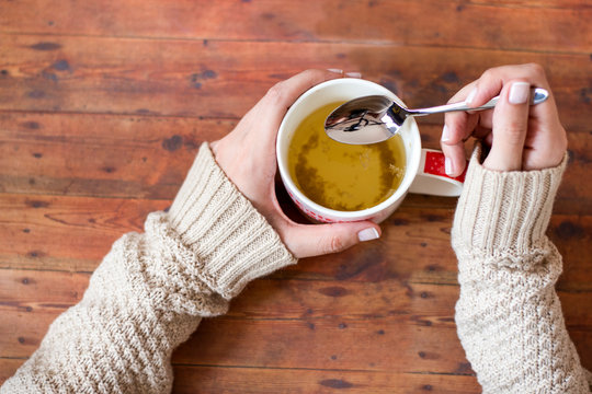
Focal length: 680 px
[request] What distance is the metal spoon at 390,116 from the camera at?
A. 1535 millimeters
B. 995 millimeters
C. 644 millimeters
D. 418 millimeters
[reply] D
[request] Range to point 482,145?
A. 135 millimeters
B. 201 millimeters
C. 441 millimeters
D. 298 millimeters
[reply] C
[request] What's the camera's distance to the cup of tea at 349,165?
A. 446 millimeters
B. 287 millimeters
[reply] A
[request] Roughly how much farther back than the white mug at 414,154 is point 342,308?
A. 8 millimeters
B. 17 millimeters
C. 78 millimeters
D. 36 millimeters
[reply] C
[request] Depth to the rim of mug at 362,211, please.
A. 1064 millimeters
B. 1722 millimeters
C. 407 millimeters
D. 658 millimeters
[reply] C
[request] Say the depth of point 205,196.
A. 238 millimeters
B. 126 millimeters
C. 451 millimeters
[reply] C
